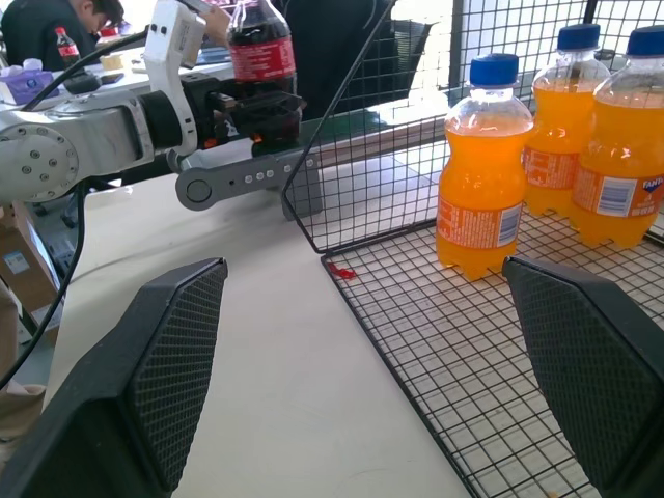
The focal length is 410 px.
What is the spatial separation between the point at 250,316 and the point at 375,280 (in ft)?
0.343

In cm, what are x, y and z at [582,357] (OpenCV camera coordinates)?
(4.5, 1.9, 7.2)

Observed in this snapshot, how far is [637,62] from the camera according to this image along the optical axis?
0.938ft

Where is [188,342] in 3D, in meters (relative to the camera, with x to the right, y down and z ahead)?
(-0.025, 0.017, 0.075)

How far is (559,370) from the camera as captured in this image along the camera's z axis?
0.258 ft

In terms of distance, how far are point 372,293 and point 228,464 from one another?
0.162m

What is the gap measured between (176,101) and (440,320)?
0.274 metres

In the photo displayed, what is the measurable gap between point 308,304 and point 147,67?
23.8cm

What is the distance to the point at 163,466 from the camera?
0.064 metres

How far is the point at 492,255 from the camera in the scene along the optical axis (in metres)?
0.311

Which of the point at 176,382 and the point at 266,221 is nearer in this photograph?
the point at 176,382

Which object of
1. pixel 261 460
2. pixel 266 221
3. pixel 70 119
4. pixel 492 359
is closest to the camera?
pixel 261 460

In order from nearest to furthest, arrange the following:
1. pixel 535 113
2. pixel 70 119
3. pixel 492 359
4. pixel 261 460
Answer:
pixel 261 460
pixel 492 359
pixel 70 119
pixel 535 113

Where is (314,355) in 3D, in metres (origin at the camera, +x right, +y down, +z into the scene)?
(-0.008, 0.073, 0.280)

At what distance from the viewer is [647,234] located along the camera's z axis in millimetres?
348

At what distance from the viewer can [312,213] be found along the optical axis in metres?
0.451

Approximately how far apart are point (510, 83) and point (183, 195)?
0.287 meters

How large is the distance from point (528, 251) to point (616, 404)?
1.028ft

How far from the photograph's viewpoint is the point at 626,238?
1.081 feet

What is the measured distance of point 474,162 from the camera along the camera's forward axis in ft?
0.909

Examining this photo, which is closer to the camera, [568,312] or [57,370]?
[568,312]

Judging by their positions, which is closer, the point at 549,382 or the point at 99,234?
the point at 549,382

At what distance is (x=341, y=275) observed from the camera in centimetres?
35.0
